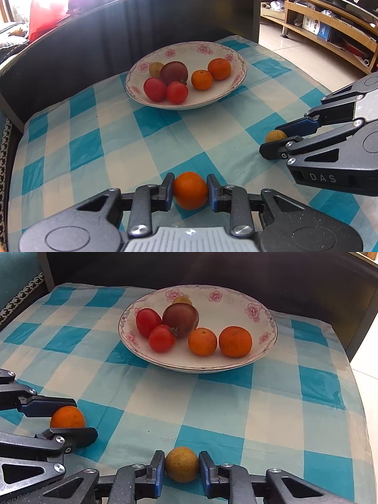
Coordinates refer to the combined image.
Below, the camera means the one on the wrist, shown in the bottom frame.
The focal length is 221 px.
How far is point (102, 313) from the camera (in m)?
0.30
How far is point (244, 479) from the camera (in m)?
0.09
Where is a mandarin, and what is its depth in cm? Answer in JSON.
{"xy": [68, 417], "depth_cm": 16.0}
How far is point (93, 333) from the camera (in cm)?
27.5
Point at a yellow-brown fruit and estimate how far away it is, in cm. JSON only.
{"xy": [182, 464], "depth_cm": 12.7}
